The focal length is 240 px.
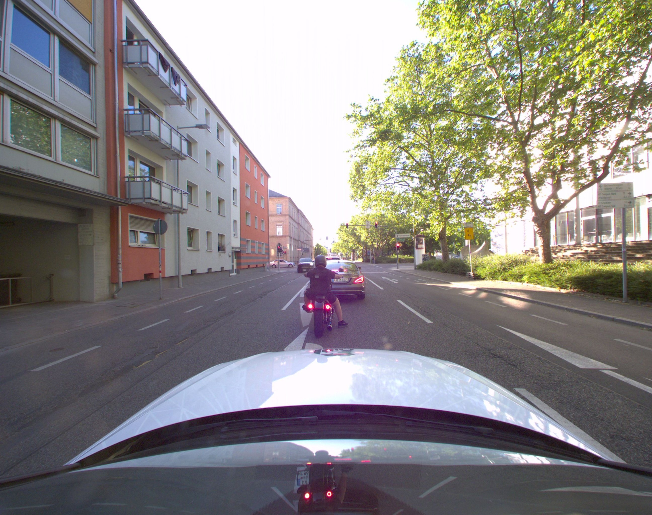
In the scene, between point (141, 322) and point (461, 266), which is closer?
point (141, 322)

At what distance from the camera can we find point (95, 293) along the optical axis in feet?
29.2

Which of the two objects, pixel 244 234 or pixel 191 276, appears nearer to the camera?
pixel 191 276

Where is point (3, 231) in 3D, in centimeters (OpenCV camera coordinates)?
(-1219, -91, 910)

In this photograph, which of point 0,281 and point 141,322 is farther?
point 0,281

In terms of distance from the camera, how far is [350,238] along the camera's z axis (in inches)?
3023

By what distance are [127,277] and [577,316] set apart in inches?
599

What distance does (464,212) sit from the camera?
20382 mm

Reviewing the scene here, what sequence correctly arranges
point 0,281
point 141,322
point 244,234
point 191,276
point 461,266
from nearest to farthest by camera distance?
point 141,322, point 0,281, point 191,276, point 461,266, point 244,234

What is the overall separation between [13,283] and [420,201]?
79.2ft

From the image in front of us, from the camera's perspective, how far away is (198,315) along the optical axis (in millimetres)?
7007

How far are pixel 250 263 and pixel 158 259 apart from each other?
42.4ft

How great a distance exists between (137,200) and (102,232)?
1762 mm

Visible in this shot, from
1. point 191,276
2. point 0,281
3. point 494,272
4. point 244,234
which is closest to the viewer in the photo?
point 0,281

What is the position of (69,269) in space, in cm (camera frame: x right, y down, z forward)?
(-974, 51, 910)

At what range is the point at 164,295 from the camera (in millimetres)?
10486

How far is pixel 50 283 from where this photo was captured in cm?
909

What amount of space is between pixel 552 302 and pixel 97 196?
49.4ft

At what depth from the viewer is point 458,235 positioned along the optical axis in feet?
84.9

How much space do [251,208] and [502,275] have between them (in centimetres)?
2207

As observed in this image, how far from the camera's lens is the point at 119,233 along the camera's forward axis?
31.3ft

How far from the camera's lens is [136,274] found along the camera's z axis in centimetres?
1047

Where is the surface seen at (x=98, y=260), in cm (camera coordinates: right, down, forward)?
(-858, 16, 901)
